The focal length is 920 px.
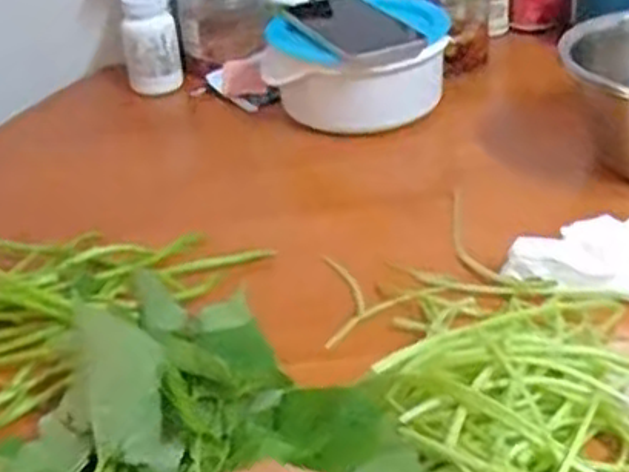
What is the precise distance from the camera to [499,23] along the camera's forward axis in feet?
3.119

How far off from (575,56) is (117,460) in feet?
1.525

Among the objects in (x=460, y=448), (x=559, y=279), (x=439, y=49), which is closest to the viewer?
(x=460, y=448)

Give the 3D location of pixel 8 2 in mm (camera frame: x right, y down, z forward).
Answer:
(-310, -237, 926)

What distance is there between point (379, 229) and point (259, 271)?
0.114 m

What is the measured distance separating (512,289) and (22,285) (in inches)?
11.50

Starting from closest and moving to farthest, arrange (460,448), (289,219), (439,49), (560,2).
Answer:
1. (460,448)
2. (289,219)
3. (439,49)
4. (560,2)

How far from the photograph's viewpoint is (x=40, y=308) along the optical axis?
1.811 feet

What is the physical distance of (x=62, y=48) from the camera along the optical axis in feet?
3.313

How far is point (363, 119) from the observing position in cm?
78.4

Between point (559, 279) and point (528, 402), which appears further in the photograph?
point (559, 279)

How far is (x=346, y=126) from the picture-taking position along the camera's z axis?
78.7 cm

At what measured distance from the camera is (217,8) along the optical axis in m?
0.892

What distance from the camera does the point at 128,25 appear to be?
2.741 ft

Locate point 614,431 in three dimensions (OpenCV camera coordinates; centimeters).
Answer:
(13.9, 9.1, 42.9)

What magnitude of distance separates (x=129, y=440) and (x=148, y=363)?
0.118ft

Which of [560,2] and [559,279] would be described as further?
[560,2]

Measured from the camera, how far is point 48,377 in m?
0.501

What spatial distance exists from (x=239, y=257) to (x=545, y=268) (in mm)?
197

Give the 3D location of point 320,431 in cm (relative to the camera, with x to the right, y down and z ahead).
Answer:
(0.3, 8.5, 40.4)

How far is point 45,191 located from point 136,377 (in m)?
0.442

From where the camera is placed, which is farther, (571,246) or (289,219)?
(289,219)

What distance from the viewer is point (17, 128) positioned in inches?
32.31
